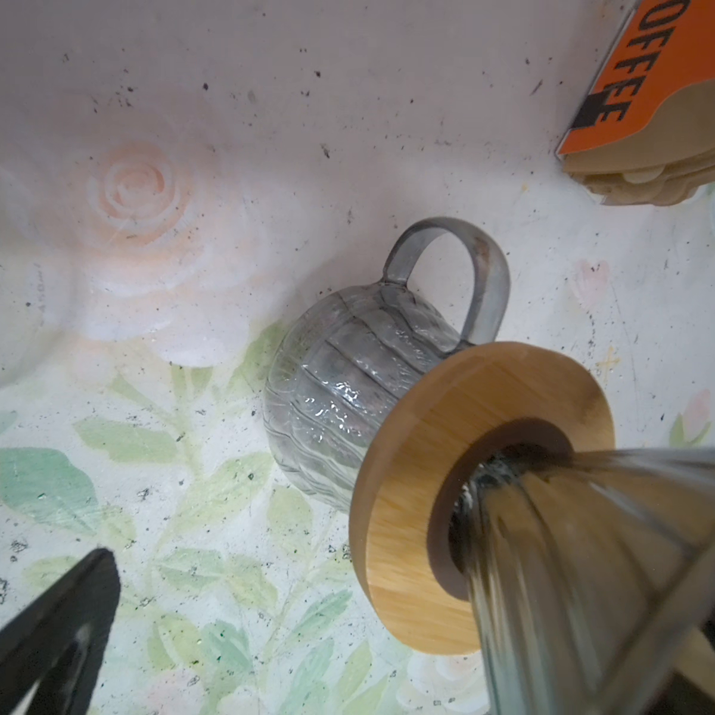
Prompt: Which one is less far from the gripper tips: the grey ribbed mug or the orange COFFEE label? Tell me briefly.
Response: Go with the grey ribbed mug.

